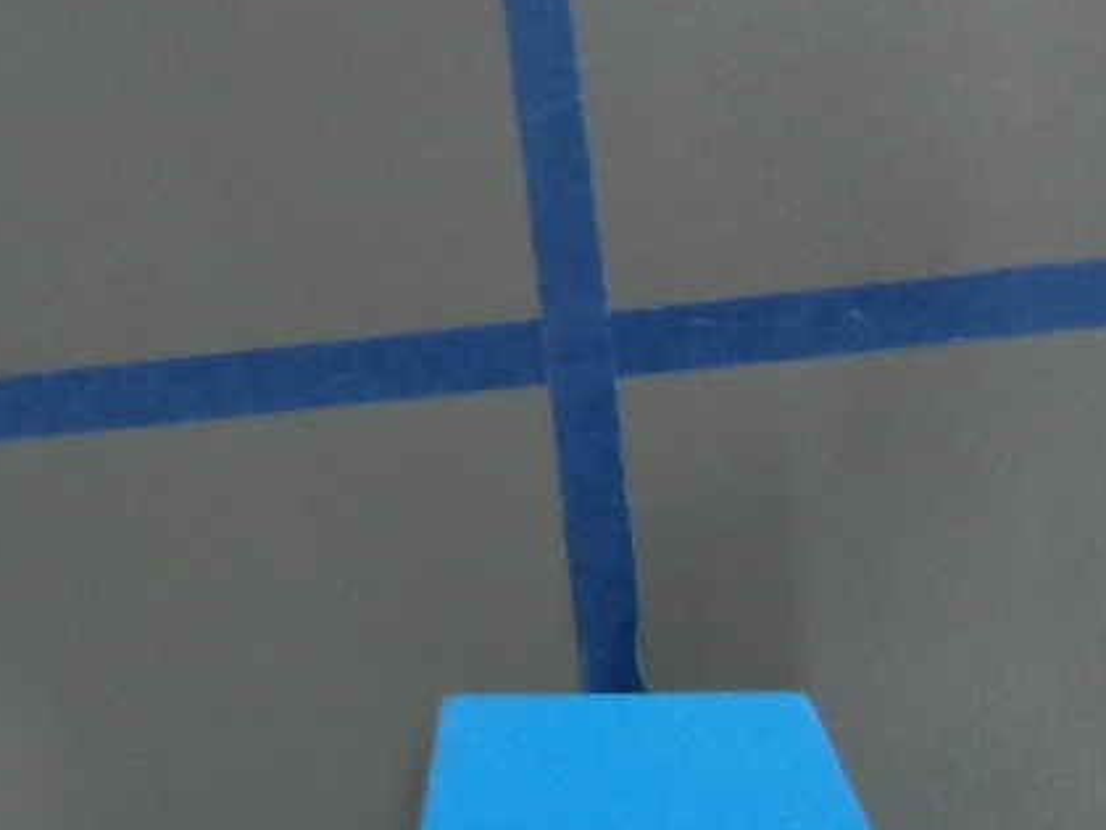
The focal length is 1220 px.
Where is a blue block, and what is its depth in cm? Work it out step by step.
Pixel: (664, 812)
Edge pixels: (425, 815), (862, 815)
Span in the image = 862 − 425 = 437 px
Actual span ≈ 4.4 cm
Distance = focal length × actual span / span in the image = 1220 × 4.4 / 437 = 12.3 cm
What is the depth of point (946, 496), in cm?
18.0
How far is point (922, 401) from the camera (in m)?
0.180
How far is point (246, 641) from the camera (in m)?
0.188
